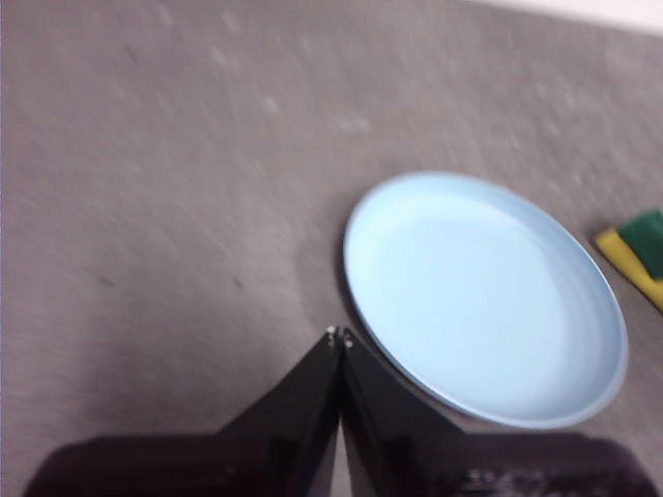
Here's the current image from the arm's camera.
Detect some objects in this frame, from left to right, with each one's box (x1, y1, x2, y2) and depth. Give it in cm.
light blue plate: [344, 172, 628, 429], 33.6 cm
yellow green sponge: [596, 210, 663, 312], 38.8 cm

